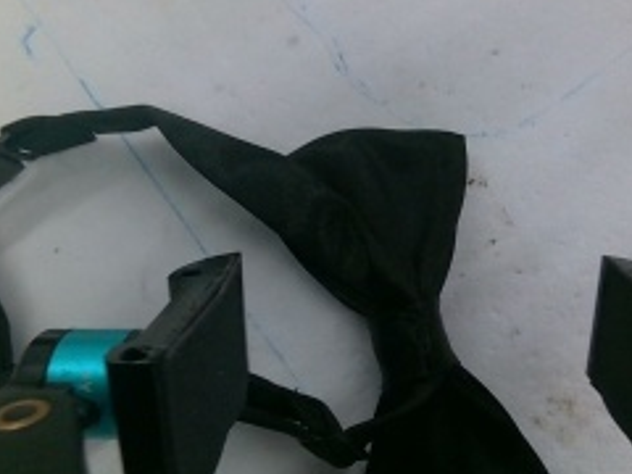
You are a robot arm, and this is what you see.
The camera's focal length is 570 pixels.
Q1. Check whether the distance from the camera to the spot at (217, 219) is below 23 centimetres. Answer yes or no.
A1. Yes

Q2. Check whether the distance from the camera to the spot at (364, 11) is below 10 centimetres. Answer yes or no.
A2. No

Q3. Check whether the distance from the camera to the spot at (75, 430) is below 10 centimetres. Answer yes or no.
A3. Yes

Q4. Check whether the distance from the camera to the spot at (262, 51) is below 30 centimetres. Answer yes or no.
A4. Yes

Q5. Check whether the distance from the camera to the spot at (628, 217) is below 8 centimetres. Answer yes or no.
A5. No

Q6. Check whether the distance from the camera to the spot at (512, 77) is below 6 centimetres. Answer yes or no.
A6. No

